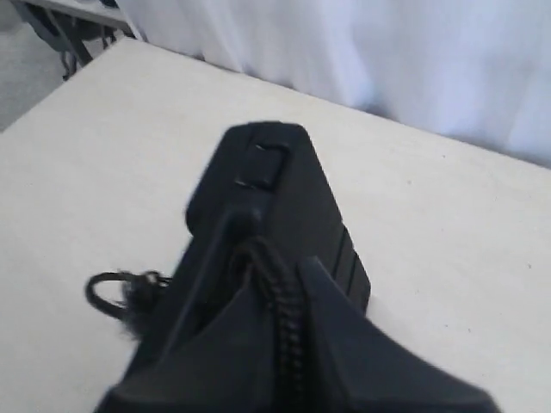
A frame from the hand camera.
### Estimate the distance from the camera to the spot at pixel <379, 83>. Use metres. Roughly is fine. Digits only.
0.55

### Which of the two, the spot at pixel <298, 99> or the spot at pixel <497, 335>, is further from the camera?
spot at pixel <298, 99>

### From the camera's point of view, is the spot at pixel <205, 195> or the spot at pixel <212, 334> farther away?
spot at pixel <205, 195>

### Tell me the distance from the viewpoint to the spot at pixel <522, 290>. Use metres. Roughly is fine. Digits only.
0.41

